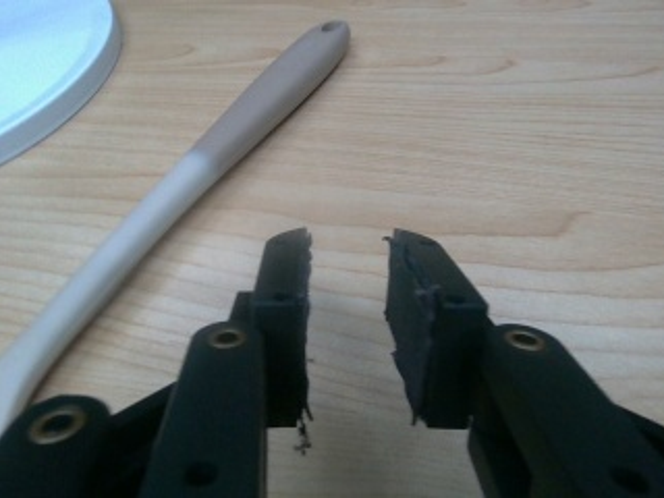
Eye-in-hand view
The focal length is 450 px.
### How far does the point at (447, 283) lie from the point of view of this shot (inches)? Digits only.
3.1

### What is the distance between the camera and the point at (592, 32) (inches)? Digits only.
9.6

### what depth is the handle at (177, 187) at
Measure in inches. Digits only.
6.5

